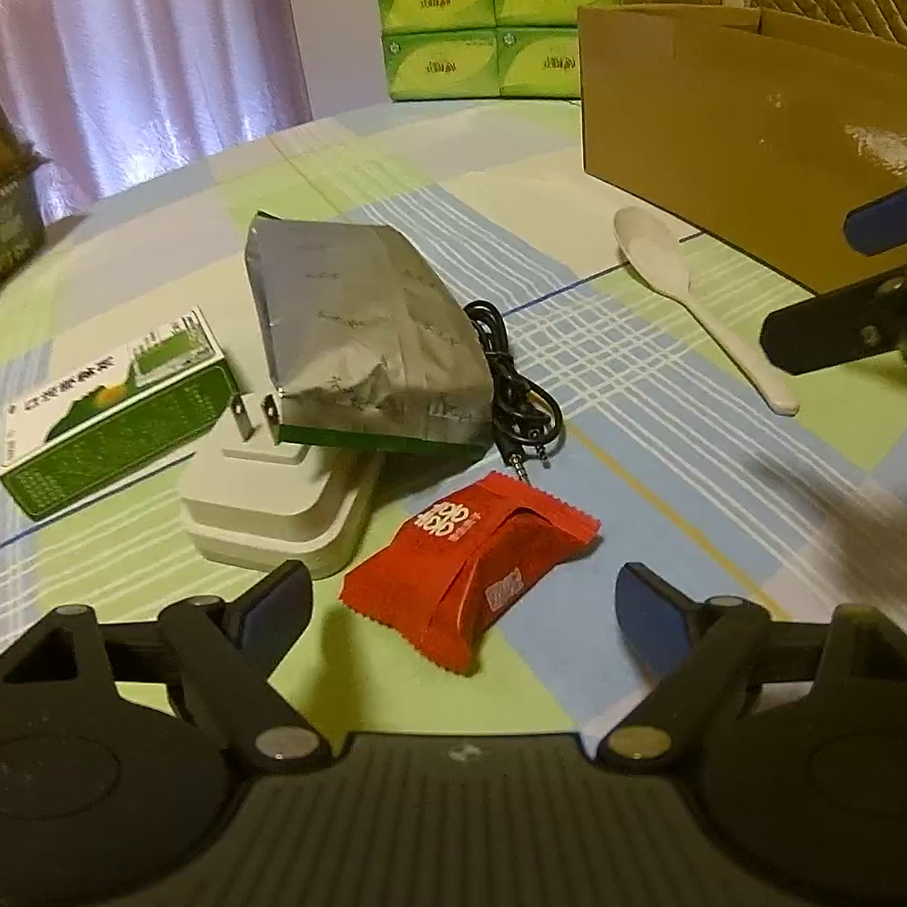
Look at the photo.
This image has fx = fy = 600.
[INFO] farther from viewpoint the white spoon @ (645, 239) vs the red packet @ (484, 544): white spoon
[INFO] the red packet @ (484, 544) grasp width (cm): 3.8
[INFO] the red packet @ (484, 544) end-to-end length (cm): 6.0
